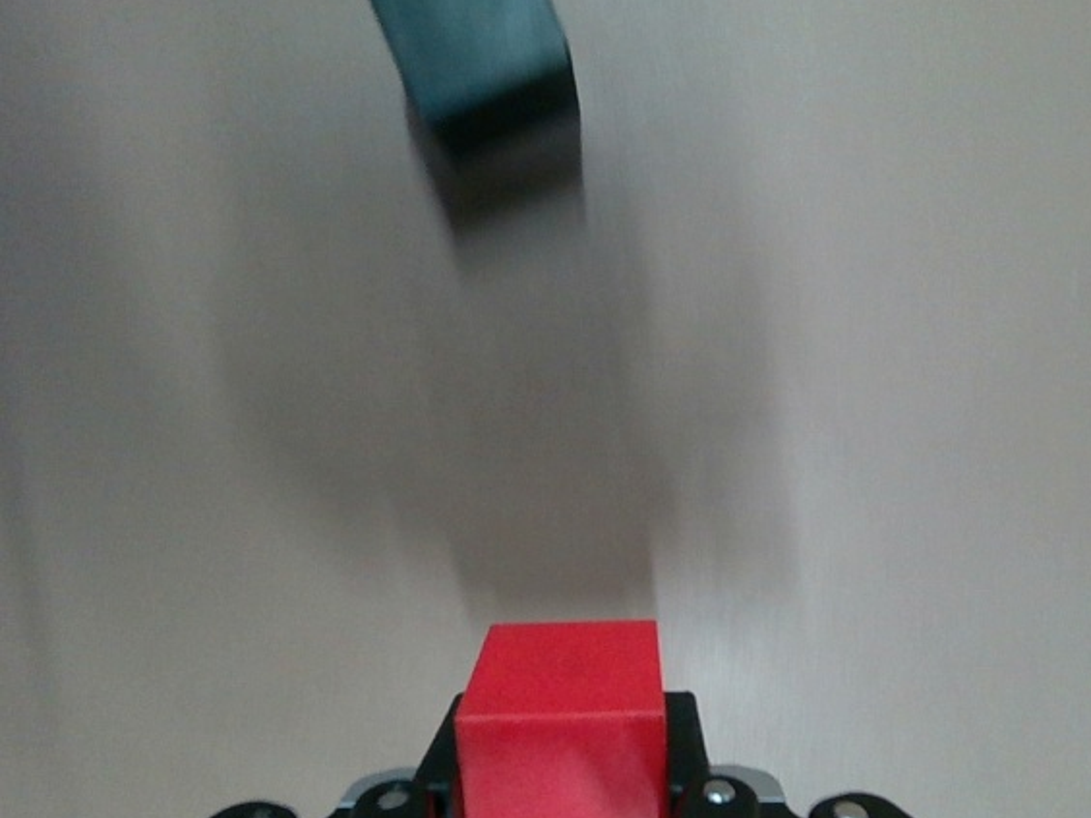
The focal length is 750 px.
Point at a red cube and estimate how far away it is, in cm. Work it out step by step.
Pixel: (565, 762)
Endpoints: (457, 758), (666, 753)
Size in the image = sqrt((666 - 457)**2 + (758 - 753)**2) = 209 px
Actual size ~ 3.3 cm
Depth = focal length * actual size / size in the image = 750 * 3.3 / 209 = 11.8 cm
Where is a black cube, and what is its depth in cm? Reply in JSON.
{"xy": [492, 80], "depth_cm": 14.6}
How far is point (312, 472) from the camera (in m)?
0.192
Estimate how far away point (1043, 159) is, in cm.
18.3
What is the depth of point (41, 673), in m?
0.198
